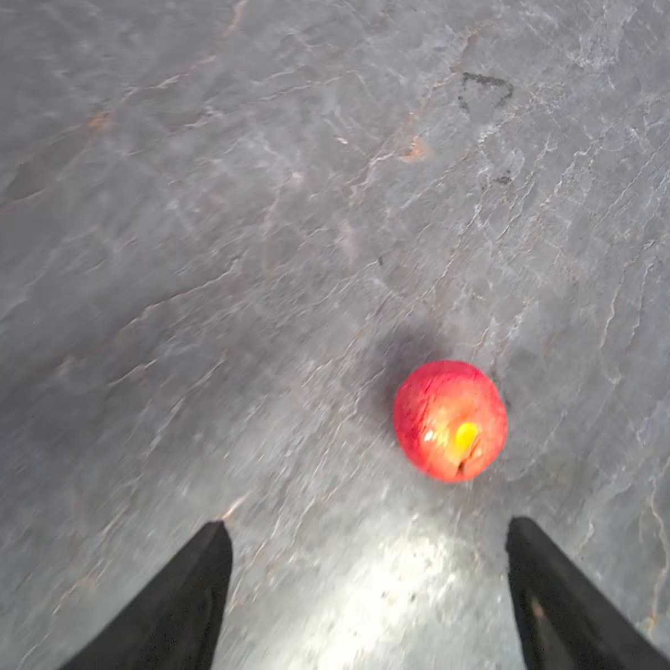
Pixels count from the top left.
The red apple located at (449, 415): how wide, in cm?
Approximately 5.4 centimeters.
